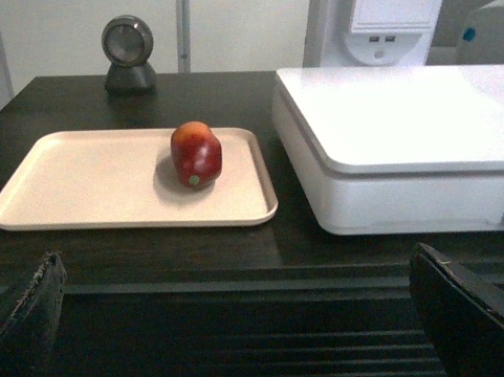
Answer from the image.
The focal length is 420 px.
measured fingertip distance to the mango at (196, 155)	36.4 centimetres.
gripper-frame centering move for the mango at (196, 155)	Left: 0.8 centimetres / down: 14.5 centimetres.
